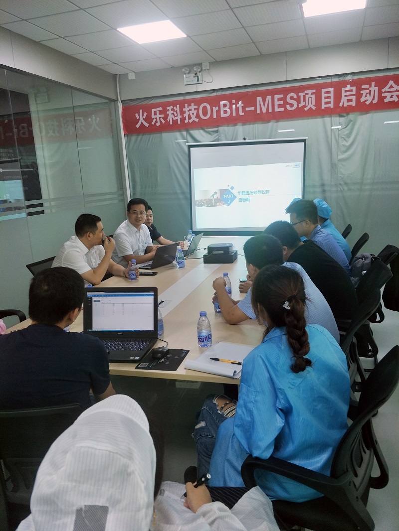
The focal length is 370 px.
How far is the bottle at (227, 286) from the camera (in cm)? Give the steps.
Edges: (225, 272), (230, 297)
Actual size ≈ 15.1 cm
Size in the image = sqrt((230 - 225)^2 + (297 - 272)^2) = 25 px
Depth = focal length * actual size / size in the image = 370 * 15.1 / 25 = 223.5 cm
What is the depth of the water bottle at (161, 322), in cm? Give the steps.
Edges: (158, 307), (158, 337)
Actual size ≈ 14.0 cm
Size in the image = 337 - 307 = 30 px
Depth = focal length * actual size / size in the image = 370 * 14.0 / 30 = 172.7 cm
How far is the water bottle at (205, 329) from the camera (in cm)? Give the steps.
Edges: (202, 311), (205, 348)
Actual size ≈ 16.4 cm
Size in the image = sqrt((205 - 202)^2 + (348 - 311)^2) = 37 px
Depth = focal length * actual size / size in the image = 370 * 16.4 / 37 = 164.0 cm
